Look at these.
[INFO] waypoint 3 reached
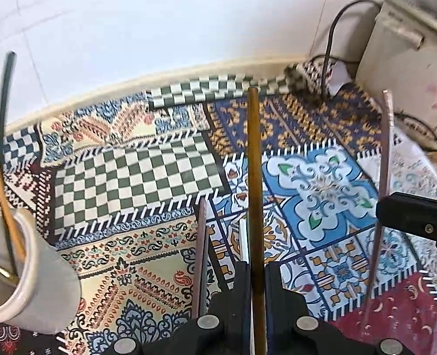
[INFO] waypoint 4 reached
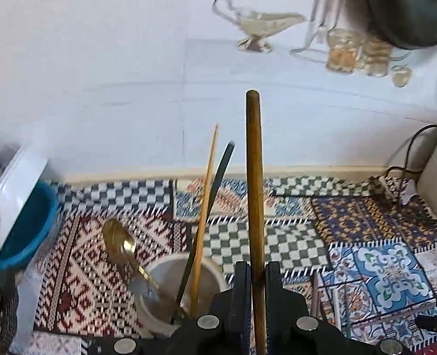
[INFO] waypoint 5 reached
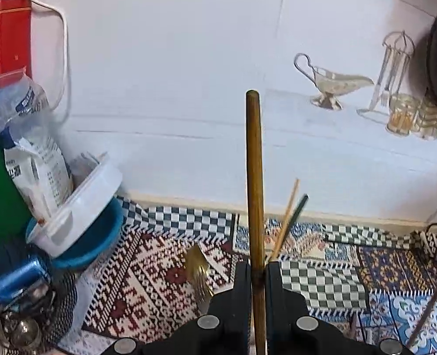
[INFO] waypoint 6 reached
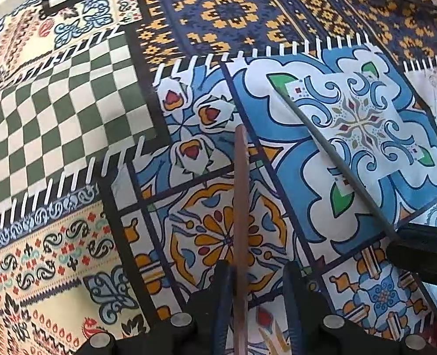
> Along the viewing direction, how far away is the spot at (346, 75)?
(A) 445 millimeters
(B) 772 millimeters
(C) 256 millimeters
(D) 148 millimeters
D
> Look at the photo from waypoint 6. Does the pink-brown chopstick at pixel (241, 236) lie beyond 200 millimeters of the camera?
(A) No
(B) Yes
A
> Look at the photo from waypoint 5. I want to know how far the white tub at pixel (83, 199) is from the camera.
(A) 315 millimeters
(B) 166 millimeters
A
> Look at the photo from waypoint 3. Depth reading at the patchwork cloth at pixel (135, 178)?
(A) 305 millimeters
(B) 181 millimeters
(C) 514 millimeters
A
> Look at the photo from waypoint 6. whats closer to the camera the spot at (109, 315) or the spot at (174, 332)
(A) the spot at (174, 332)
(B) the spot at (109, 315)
A
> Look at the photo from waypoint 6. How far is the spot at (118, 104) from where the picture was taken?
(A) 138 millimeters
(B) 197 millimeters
A
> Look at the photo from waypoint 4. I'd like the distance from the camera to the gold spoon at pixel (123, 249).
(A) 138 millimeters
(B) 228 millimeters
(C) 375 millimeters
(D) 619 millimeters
B
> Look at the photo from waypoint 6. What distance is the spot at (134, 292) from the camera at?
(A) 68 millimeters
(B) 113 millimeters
B
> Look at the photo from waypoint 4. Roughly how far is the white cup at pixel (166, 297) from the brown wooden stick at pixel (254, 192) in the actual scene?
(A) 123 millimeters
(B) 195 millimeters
B
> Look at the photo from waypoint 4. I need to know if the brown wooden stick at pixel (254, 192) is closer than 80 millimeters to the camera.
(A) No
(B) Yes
A
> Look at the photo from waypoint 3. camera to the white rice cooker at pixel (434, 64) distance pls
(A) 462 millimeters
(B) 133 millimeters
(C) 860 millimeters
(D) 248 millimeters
D
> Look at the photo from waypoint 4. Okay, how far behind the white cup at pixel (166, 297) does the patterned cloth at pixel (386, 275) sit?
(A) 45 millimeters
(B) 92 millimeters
B
